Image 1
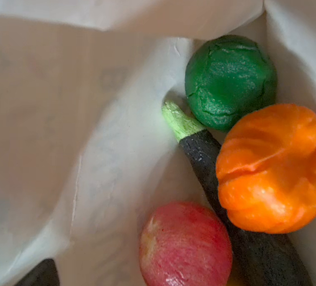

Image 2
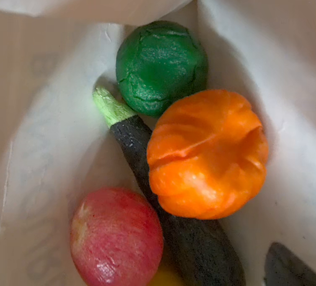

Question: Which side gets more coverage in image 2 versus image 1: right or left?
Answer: Right.

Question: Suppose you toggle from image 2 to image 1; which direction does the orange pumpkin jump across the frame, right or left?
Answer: Right.

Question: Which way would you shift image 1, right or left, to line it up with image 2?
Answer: Left.

